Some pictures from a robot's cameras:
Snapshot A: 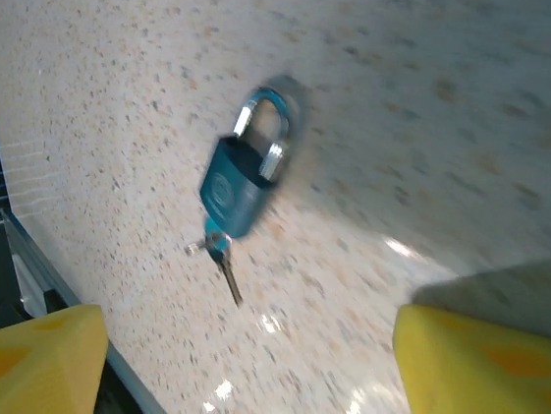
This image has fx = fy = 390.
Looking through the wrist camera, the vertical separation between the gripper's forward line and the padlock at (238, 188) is 0.020 meters up.
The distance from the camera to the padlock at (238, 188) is 0.114 meters.
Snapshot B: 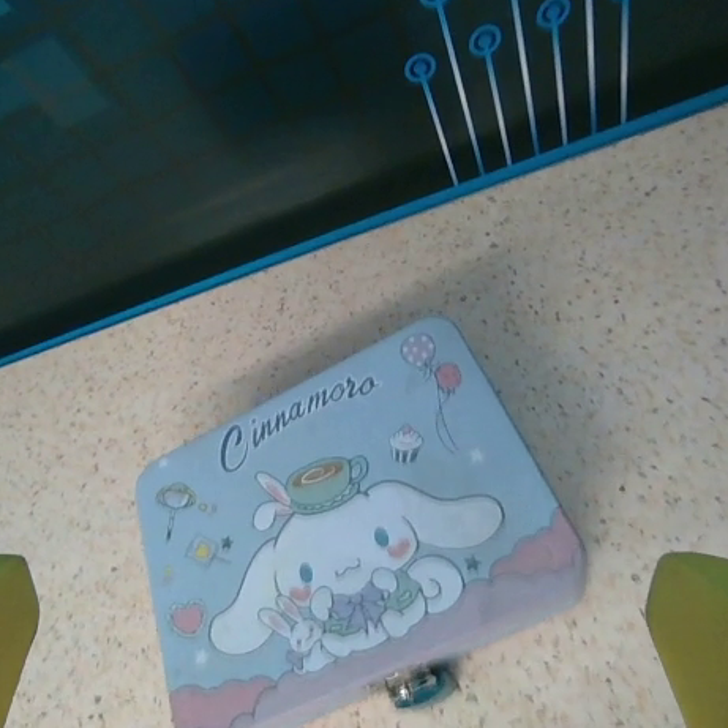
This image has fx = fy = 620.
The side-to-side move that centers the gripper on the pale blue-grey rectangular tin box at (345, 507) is 0.004 meters to the right.
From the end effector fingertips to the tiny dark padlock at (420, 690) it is 0.197 meters.
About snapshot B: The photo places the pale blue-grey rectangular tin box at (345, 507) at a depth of 0.257 meters.
